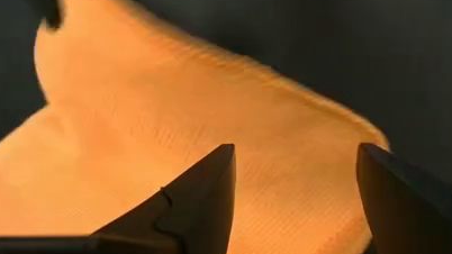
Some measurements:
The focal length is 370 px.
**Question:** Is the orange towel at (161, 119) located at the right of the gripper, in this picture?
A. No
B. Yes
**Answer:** A

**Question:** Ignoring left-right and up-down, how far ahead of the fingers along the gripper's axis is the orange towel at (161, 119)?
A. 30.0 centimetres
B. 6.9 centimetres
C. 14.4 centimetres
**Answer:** B

